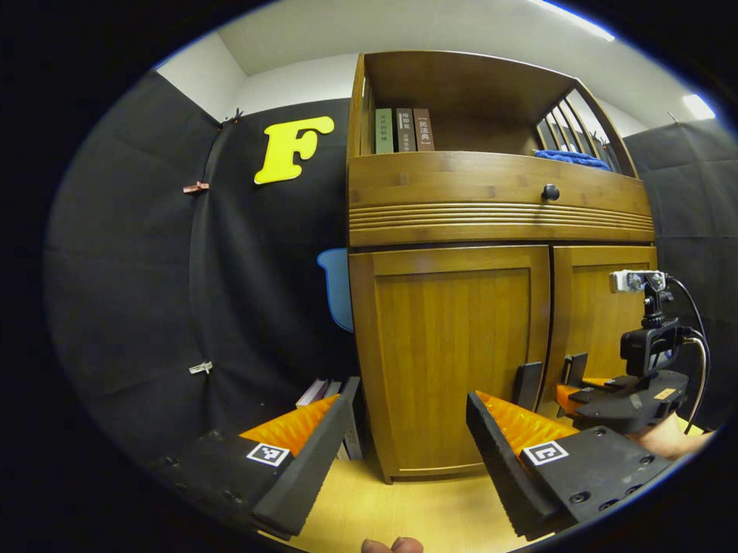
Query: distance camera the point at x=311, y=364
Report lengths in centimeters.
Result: 77.3 cm.
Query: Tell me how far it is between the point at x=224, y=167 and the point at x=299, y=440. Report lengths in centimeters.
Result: 101.0 cm.
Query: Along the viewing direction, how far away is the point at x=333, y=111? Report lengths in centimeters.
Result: 73.1 cm.
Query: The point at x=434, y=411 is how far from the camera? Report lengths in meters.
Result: 0.323 m.
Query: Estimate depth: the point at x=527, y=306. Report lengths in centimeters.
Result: 29.0 cm.
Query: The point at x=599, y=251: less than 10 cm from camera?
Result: No.
